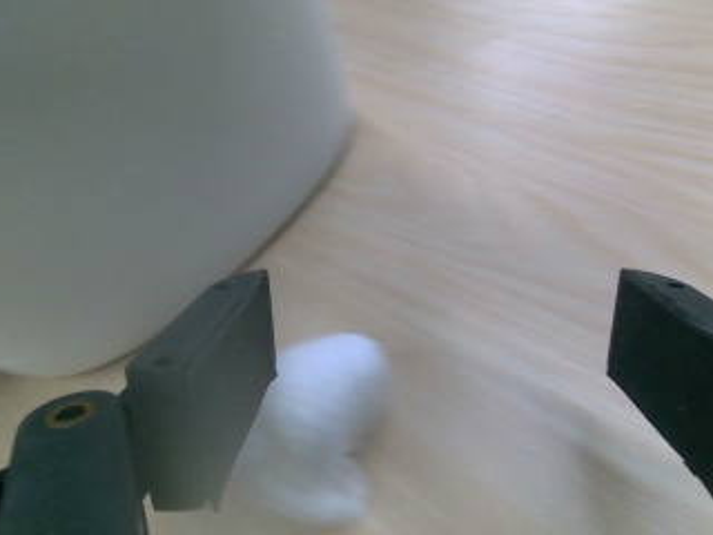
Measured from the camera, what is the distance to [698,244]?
0.478 ft

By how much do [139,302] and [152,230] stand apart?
0.087 feet

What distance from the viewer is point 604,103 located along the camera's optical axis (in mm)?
191

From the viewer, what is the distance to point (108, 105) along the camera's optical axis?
132 millimetres

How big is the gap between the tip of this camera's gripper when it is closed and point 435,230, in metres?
0.07

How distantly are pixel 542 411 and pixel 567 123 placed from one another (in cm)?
12.1

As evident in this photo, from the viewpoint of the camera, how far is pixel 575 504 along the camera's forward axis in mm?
116

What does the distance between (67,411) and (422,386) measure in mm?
101

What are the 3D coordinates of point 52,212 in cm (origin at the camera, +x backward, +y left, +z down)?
(-13.7, 8.1, -1.5)

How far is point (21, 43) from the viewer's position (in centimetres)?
11.4

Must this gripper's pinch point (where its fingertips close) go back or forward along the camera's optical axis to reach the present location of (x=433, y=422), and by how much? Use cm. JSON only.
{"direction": "forward", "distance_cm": 2.8}

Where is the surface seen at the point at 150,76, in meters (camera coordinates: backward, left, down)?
(-0.136, 0.055, -0.052)

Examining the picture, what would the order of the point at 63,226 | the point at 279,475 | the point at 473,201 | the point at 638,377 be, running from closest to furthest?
the point at 638,377
the point at 279,475
the point at 63,226
the point at 473,201

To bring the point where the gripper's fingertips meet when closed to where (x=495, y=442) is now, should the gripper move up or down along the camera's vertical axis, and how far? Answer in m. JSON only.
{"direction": "down", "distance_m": 0.042}

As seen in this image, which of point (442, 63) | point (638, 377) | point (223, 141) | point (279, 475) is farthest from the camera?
point (442, 63)

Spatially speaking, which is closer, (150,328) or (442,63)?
(150,328)

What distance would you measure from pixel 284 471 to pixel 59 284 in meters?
0.09

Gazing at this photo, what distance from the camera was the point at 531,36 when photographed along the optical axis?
0.23 meters

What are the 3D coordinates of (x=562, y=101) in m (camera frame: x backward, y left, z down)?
(-0.198, -0.088, -0.071)

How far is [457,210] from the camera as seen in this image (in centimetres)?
18.1

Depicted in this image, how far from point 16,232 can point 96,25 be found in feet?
0.19

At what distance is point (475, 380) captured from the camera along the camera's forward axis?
0.14 m

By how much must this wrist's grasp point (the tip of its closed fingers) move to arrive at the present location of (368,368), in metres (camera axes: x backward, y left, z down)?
(-0.010, 0.016, 0.019)

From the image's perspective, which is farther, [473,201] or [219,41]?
[473,201]

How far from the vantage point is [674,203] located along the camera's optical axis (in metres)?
0.16

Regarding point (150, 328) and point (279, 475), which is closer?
point (279, 475)

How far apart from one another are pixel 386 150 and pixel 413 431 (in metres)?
0.12
